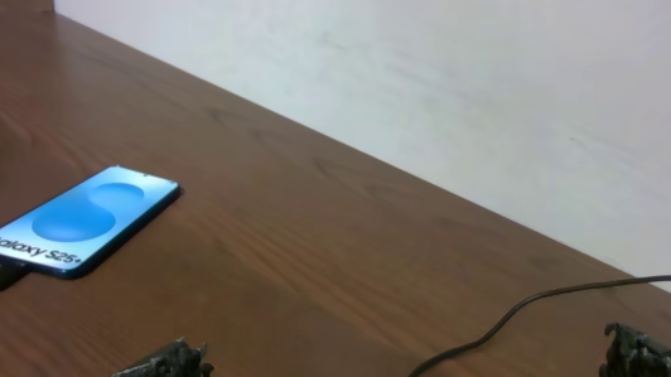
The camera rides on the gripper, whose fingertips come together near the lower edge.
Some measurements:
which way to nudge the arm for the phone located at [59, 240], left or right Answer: Left for the phone located at [59, 240].
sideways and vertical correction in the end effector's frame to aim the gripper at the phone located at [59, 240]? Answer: It's 0.257 metres to the left and 0.070 metres down.
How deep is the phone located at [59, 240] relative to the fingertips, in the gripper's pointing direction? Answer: 0.206 metres in the pointing direction.
